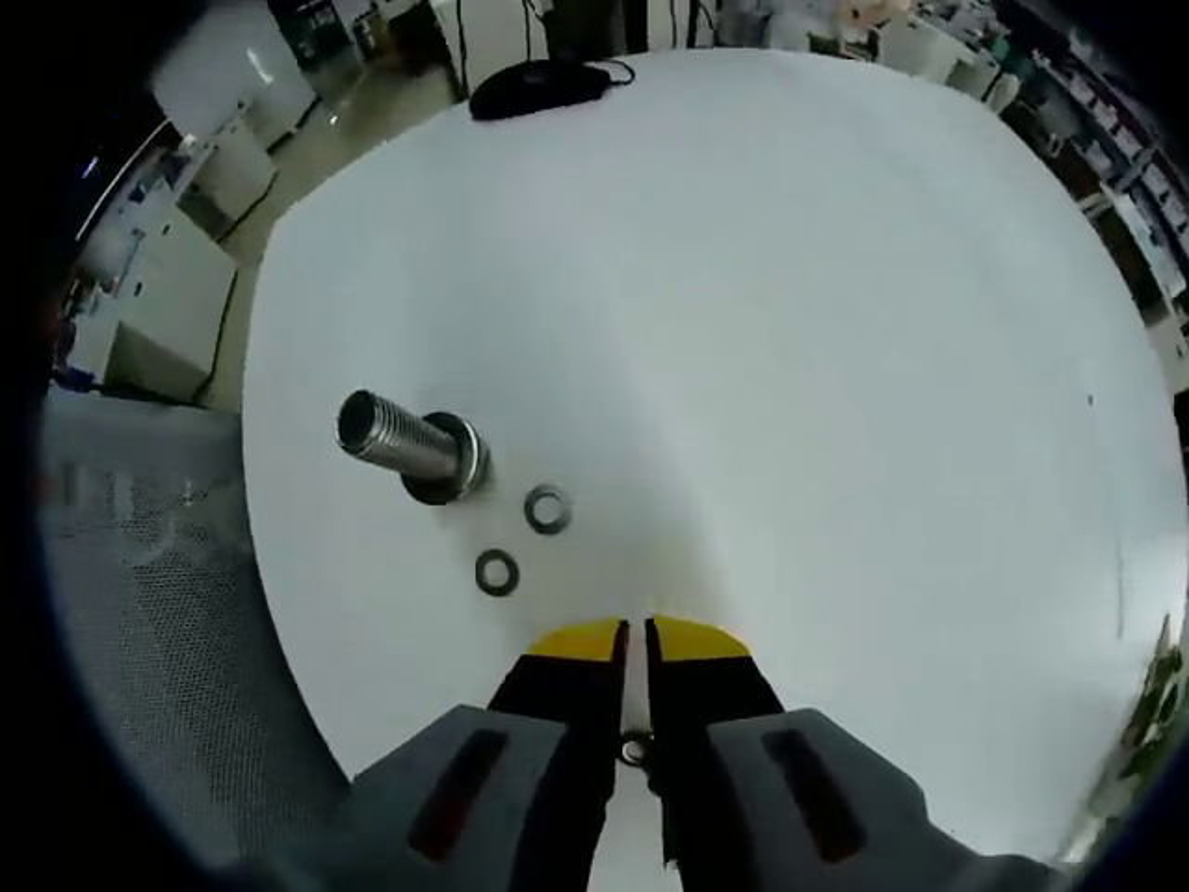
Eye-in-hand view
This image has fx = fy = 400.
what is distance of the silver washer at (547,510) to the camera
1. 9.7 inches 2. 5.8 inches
2.
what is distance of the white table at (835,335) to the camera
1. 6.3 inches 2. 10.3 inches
1.
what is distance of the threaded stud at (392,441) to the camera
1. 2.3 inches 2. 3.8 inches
2.
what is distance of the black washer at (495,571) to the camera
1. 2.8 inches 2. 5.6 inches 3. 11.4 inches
2.
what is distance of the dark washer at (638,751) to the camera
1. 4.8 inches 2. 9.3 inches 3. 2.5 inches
1.
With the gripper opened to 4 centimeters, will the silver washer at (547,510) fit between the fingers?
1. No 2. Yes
2.
